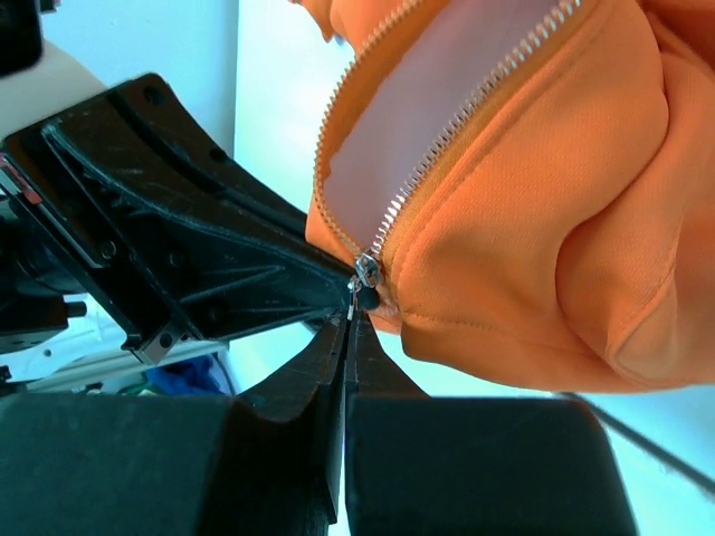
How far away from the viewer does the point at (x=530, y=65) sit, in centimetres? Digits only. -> 11.5
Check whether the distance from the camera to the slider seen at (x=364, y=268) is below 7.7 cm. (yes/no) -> No
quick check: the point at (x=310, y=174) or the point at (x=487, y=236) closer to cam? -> point at (x=487, y=236)
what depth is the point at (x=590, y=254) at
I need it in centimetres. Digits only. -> 13.4
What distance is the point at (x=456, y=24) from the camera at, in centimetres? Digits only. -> 12.7
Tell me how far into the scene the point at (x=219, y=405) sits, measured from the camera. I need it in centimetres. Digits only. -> 3.4
